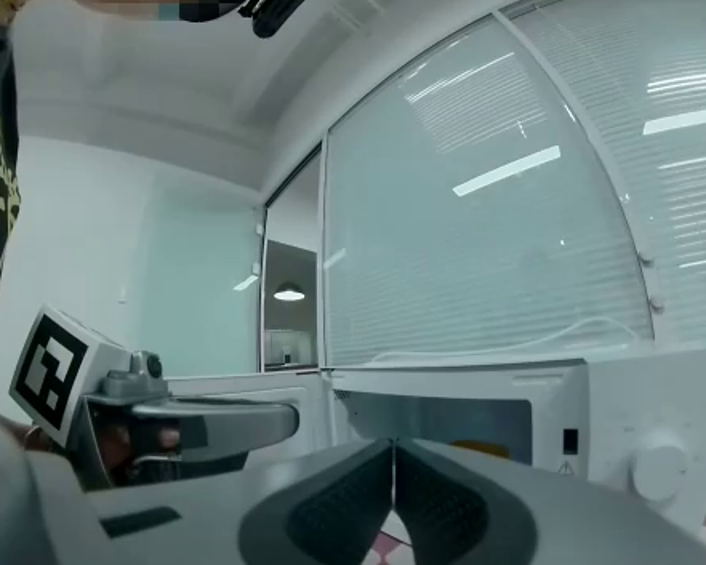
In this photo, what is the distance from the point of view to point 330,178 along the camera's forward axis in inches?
49.04

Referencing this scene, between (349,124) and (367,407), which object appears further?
(349,124)

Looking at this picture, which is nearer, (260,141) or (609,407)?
(609,407)

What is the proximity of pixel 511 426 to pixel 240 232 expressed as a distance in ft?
6.67

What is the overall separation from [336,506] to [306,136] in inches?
74.45

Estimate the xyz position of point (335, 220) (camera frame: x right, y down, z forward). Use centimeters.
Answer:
(-8.4, -28.8, 113.3)

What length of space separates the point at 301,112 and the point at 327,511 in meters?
2.30

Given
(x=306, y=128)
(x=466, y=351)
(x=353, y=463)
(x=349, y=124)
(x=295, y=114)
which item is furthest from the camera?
(x=295, y=114)

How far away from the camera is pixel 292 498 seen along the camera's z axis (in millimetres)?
48

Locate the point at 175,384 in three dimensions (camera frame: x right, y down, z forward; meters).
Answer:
(-0.213, 0.110, 0.242)

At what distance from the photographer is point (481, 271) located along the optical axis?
0.57m

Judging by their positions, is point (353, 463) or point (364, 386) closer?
point (353, 463)

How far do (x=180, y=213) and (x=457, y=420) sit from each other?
204.2 cm

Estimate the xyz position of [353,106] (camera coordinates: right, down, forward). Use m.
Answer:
(-0.028, -0.977, 1.238)

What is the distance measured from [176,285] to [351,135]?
138.4cm

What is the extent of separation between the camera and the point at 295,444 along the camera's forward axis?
0.30 metres

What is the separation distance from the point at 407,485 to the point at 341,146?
4.621 feet

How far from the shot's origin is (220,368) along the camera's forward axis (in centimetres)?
147.9

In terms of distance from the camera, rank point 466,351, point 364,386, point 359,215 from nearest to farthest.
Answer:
point 364,386 → point 466,351 → point 359,215

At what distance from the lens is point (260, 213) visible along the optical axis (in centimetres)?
202.6

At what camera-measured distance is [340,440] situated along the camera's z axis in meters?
0.33

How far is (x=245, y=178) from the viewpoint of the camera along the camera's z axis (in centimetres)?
204.0

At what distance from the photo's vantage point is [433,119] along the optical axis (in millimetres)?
791
